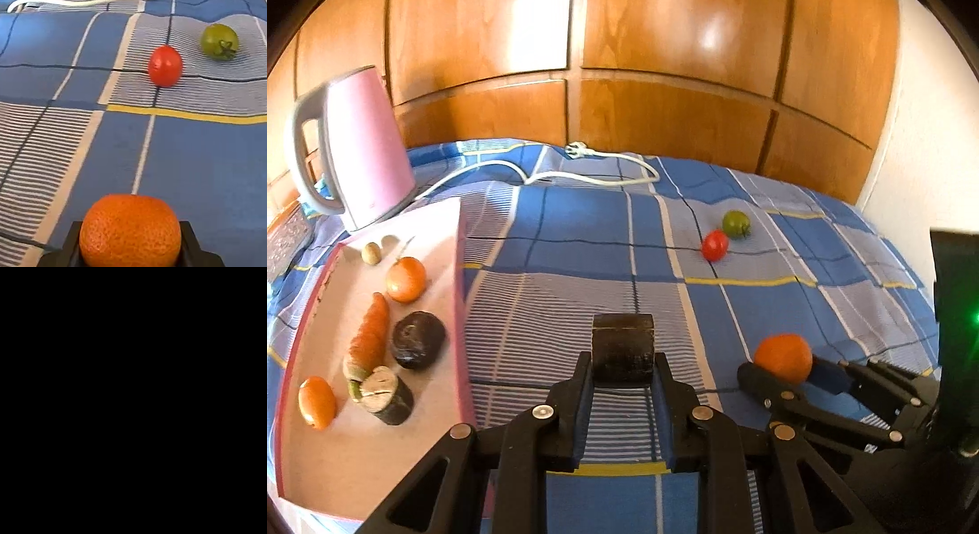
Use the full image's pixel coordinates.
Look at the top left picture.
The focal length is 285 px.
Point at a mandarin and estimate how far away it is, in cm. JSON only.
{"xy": [129, 239], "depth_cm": 9.1}
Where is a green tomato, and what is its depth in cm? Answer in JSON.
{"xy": [219, 41], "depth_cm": 21.0}
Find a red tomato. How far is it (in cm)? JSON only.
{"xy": [164, 64], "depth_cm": 19.4}
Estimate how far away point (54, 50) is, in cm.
24.7
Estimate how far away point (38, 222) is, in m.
0.139
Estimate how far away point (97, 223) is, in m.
0.098
